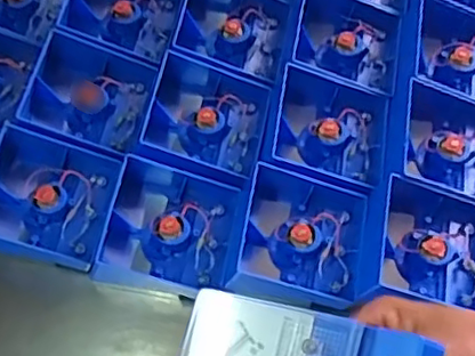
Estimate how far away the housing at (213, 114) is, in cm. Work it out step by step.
Endpoints: (153, 96), (262, 134)
Actual span ~ 9.4 cm
Span in the image = sqrt((262 - 153)**2 + (134 - 96)**2) = 115 px
Focal length ~ 680 px
Depth = focal length * actual span / span in the image = 680 * 9.4 / 115 = 55.6 cm
